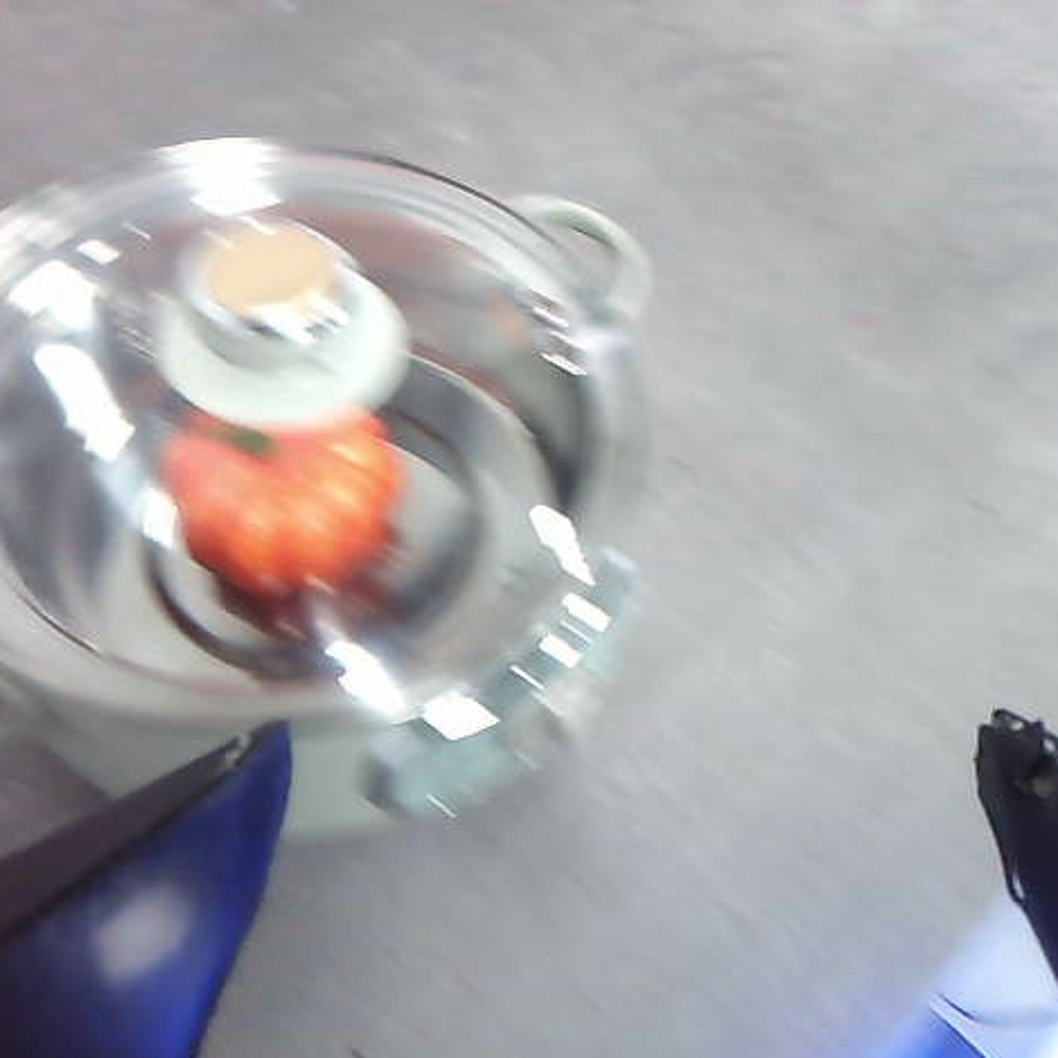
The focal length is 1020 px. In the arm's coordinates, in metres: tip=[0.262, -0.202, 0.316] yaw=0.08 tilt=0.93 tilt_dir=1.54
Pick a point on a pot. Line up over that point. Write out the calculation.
Pot: pixel (465, 745)
Going straight down, the gripper lands at: (524, 1039)
Error right in the image: about -0.029 m
Error up in the image: about 0.078 m
Image right, in the arm's axes = (cos(yaw), sin(yaw)) = (cos(0.08), sin(0.08)) = (0.997, 0.080)
Image up, in the arm's axes = (-sin(yaw), cos(yaw)) = (-0.080, 0.997)
Move = error right * image right + error up * image up = -0.029 * (0.997, 0.080) + 0.078 * (-0.080, 0.997) = (-0.035, 0.075) m
Target = tip + move = (0.262, -0.202) + (-0.035, 0.075) = (0.227, -0.127) m
Distance to move = sqrt((-0.035)^2 + 0.075^2) = 0.083 m
Lined up already (within 0.02 m)? 0.083 >= 0.02, so no
